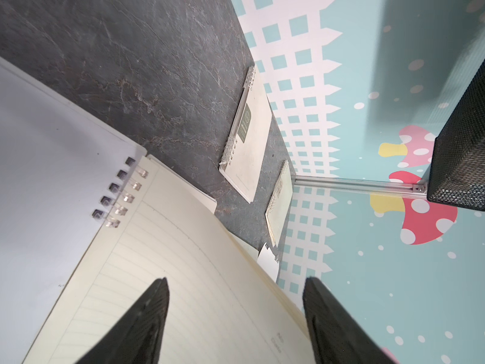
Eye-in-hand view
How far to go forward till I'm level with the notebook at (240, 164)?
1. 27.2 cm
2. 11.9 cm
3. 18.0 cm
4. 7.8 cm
1
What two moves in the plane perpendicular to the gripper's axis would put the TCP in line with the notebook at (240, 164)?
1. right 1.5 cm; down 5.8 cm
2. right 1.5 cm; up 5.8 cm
1
